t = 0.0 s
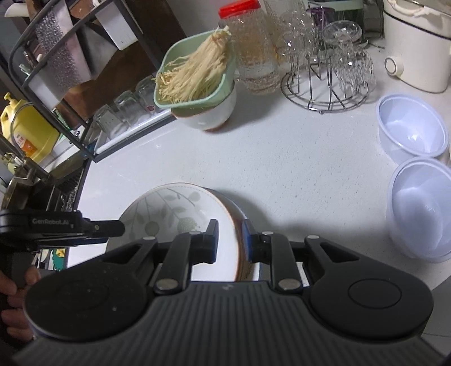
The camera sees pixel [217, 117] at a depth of 32 cm.
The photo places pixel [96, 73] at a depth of 33 cm.
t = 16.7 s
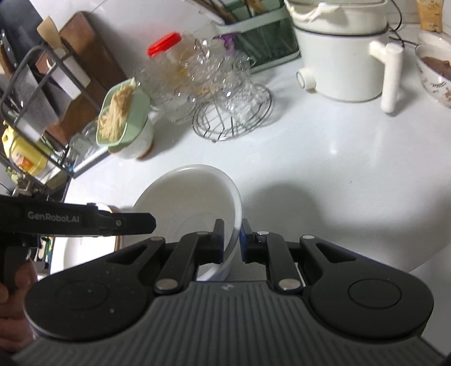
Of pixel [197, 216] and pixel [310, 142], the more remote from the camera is pixel [310, 142].
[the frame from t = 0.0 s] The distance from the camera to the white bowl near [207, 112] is 30 cm.
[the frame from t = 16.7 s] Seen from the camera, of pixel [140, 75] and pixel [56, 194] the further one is pixel [56, 194].
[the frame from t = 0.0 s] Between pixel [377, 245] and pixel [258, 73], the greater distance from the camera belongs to pixel [258, 73].
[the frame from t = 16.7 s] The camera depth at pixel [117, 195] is 41 cm.
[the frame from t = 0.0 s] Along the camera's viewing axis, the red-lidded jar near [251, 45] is 32 cm out.
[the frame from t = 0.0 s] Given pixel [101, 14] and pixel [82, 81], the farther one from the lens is pixel [82, 81].
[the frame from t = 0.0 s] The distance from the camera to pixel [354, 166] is 24 cm.
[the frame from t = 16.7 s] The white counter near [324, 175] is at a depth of 26 cm.
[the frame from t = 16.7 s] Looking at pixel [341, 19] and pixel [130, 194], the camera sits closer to pixel [341, 19].
